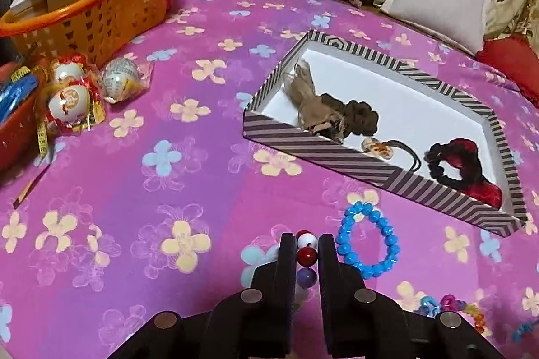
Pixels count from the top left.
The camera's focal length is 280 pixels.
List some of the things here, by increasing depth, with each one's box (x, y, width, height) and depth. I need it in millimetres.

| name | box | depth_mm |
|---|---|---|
| blue bead bracelet | [335, 201, 65, 79] | 212 |
| wrapped toy egg | [101, 57, 44, 47] | 239 |
| striped shallow box | [243, 31, 284, 205] | 253 |
| brown hair scrunchie | [321, 93, 58, 44] | 296 |

